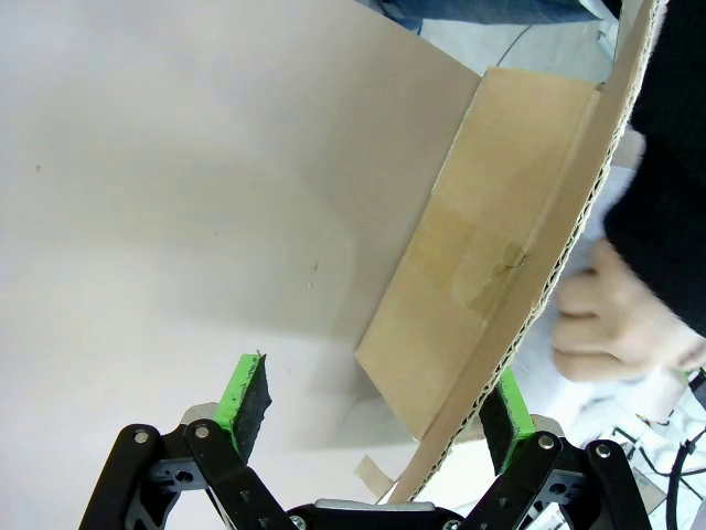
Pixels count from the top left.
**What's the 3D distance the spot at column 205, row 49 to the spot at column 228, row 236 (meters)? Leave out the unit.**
0.114

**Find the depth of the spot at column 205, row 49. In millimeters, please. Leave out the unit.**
186

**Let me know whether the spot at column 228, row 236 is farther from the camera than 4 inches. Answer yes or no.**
Yes.

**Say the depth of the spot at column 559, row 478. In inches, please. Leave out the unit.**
3.4

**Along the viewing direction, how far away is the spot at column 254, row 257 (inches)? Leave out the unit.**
10.1

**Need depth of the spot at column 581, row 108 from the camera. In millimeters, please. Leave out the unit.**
176

